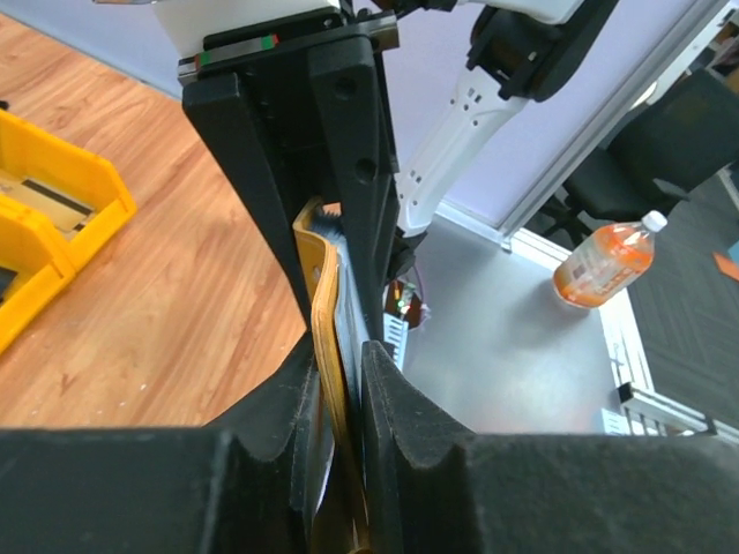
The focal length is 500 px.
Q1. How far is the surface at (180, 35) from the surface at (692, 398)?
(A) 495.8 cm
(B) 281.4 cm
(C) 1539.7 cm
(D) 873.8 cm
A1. B

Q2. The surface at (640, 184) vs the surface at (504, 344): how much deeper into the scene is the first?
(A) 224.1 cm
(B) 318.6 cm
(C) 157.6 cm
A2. C

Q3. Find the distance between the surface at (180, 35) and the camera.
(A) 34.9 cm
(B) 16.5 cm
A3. B

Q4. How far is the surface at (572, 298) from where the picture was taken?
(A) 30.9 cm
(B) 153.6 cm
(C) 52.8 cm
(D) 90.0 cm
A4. D

